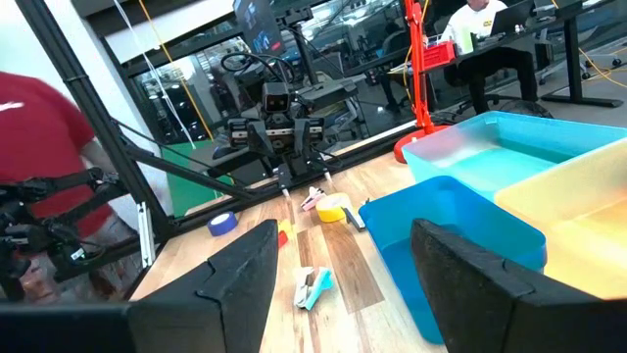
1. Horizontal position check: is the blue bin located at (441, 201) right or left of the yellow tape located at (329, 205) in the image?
right
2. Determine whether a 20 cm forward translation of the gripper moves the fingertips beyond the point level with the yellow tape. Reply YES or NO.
NO
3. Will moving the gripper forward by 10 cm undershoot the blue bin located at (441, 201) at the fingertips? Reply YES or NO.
YES
